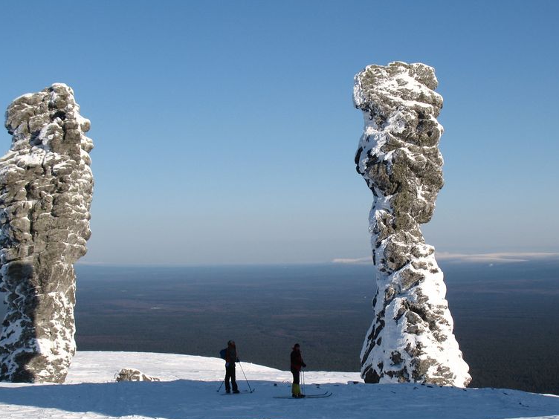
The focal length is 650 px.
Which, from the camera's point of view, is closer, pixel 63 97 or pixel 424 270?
pixel 424 270

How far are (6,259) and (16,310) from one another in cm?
173

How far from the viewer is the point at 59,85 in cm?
2307

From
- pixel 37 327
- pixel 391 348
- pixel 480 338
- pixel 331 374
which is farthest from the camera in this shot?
pixel 480 338

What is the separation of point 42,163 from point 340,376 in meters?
13.3

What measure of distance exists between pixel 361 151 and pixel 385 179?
4.32 feet

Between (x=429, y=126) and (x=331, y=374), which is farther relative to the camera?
(x=331, y=374)

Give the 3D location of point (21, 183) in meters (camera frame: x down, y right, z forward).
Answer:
(-0.86, -8.46, 21.63)

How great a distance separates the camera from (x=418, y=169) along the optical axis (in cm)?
1941

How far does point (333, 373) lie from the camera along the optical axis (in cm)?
2572

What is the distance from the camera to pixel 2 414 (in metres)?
12.5

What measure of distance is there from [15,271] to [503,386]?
26.9 m

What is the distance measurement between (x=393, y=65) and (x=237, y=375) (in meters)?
12.2

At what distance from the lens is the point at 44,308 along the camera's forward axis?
21.4 metres

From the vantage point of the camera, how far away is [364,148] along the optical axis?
19969 millimetres

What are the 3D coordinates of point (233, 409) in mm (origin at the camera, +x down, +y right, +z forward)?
(3947, -898, 12662)

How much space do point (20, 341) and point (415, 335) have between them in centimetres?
1274

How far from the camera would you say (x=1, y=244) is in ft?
72.1

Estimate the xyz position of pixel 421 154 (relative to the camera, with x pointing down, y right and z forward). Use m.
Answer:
(-1.68, 4.30, 19.52)

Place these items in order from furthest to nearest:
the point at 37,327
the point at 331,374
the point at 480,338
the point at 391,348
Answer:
1. the point at 480,338
2. the point at 331,374
3. the point at 37,327
4. the point at 391,348

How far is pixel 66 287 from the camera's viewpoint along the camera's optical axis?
72.6 ft

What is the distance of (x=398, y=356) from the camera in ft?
58.8

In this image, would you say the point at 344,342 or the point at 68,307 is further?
the point at 344,342
